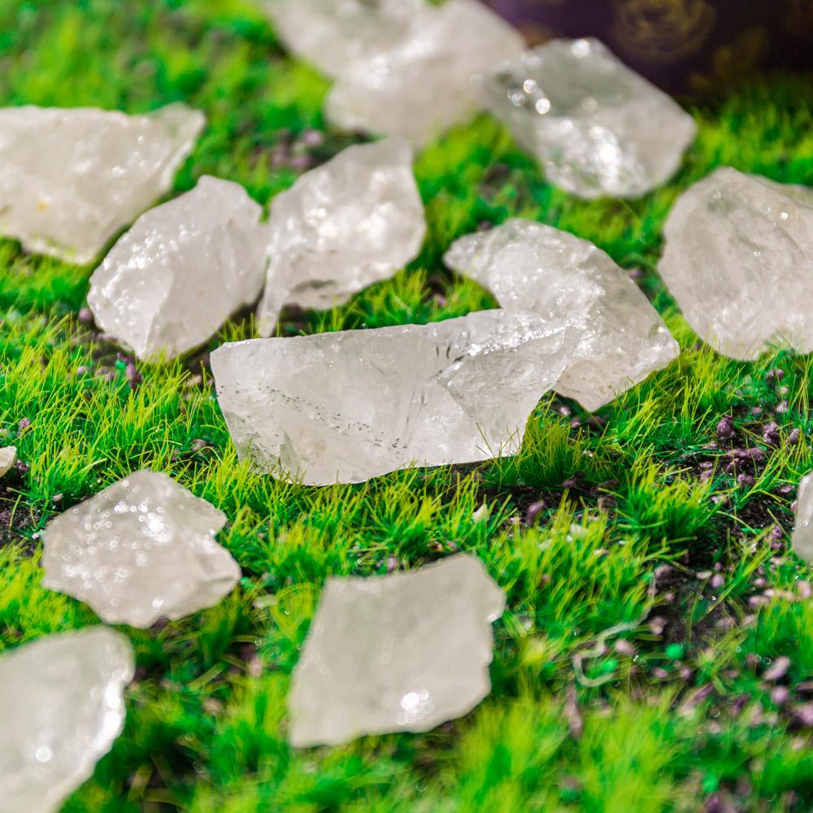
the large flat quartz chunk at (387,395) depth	19 centimeters
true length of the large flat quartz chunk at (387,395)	4 centimeters
